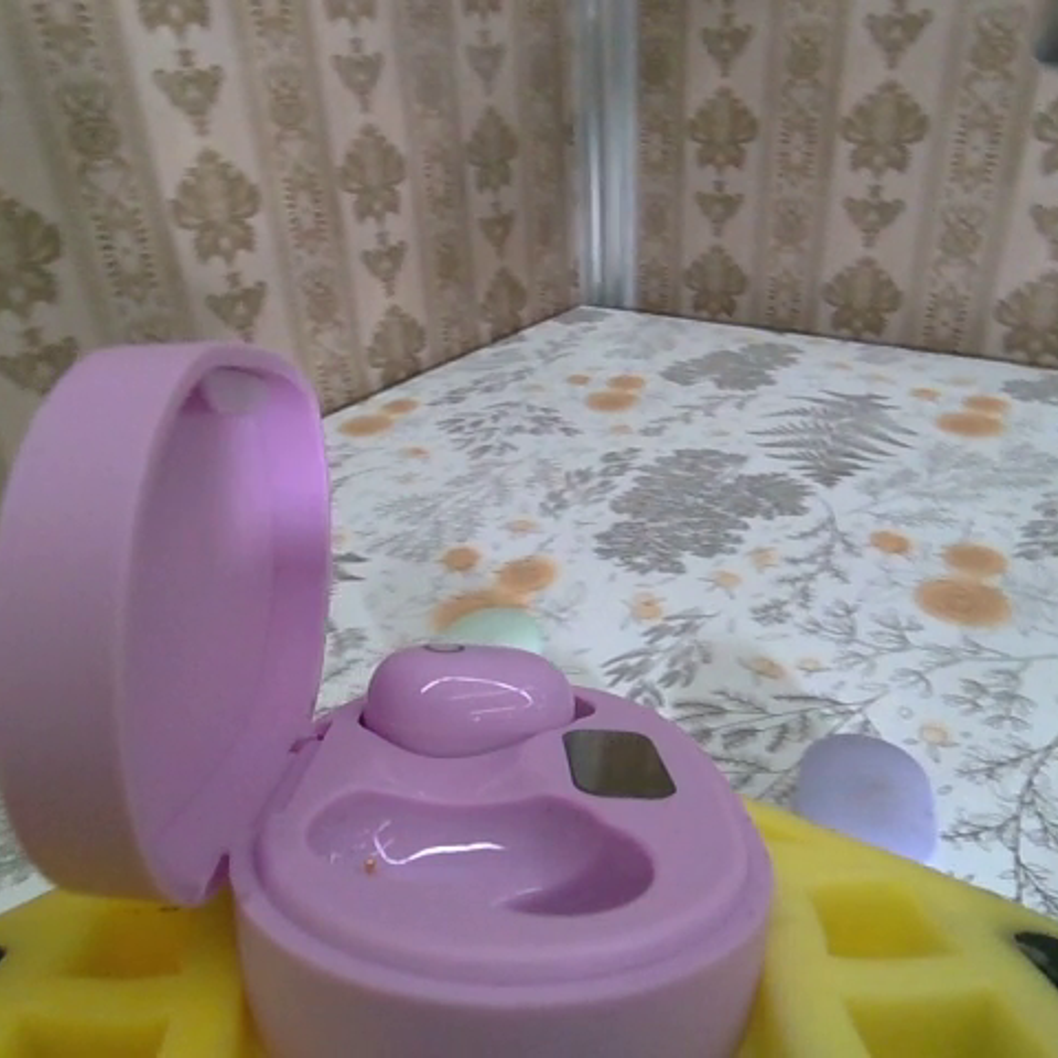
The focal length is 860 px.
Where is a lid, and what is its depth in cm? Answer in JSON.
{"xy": [162, 571], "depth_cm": 7.2}
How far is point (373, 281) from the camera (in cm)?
68.0
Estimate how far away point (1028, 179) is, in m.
0.637
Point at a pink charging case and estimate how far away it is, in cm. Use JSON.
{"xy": [490, 860], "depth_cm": 6.4}
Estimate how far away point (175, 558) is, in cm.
7.4
